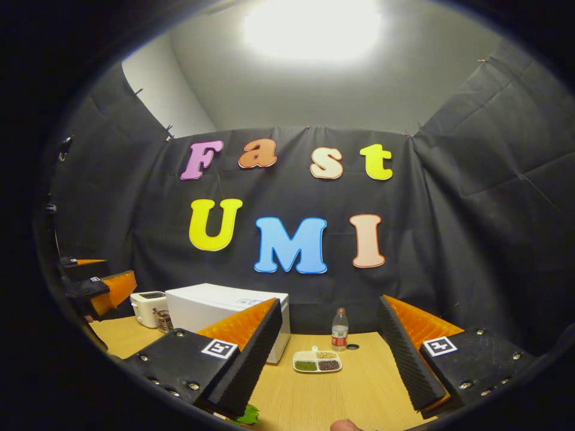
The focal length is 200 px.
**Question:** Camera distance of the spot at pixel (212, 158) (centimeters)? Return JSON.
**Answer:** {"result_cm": 113.5}

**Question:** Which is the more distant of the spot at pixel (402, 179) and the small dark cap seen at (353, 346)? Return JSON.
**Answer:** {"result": "spot at pixel (402, 179)"}

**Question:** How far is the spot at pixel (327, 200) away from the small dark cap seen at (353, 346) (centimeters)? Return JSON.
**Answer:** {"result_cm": 77.8}

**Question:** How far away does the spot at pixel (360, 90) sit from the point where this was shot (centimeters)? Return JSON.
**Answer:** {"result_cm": 175.4}

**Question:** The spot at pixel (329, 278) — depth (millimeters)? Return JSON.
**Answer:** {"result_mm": 818}

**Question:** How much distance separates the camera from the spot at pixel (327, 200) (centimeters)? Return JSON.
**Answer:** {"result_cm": 95.5}

